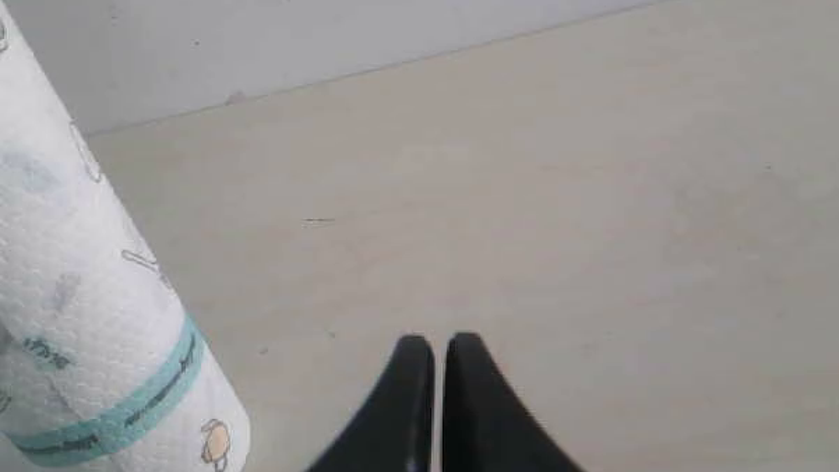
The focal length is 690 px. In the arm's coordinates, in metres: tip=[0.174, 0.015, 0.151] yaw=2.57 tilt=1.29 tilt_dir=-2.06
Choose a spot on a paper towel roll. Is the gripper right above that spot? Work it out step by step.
Paper towel roll: at (119, 404)
Spot straight below the gripper: below the picture
Gap right in the picture: about -0.153 m
Gap up in the picture: about 0.092 m
Picture right, in the arm's axes = (cos(yaw), sin(yaw)) = (cos(2.57), sin(2.57)) = (-0.841, 0.541)
Picture up, in the arm's axes = (-sin(yaw), cos(yaw)) = (-0.541, -0.841)
Move = gap right * picture right + gap up * picture up = -0.153 * (-0.841, 0.541) + 0.092 * (-0.541, -0.841) = (0.079, -0.160) m
New position = tip + move = (0.174, 0.015) + (0.079, -0.160) = (0.253, -0.145) m
Distance to move = sqrt(0.079^2 + (-0.160)^2) = 0.178 m
Lined up (within 0.02 m)? 0.178 >= 0.02, so no
